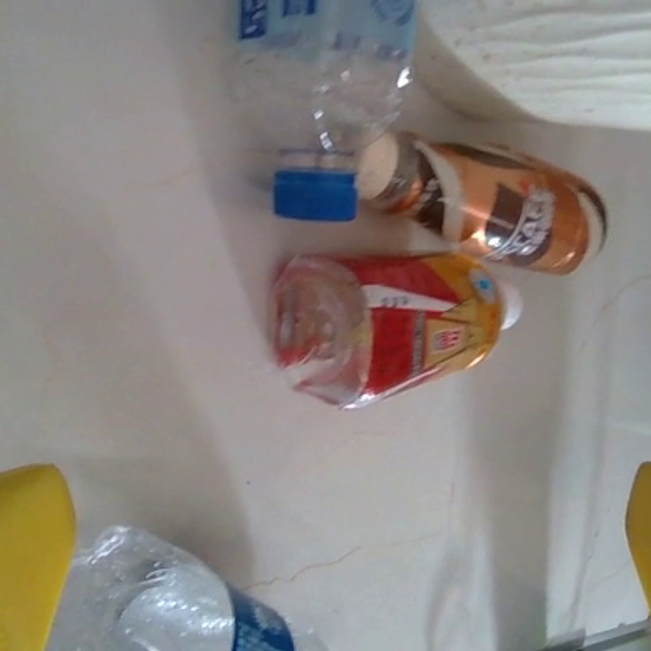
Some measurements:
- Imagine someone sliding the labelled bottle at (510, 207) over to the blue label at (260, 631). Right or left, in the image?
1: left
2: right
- 1
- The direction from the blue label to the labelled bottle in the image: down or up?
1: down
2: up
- 2
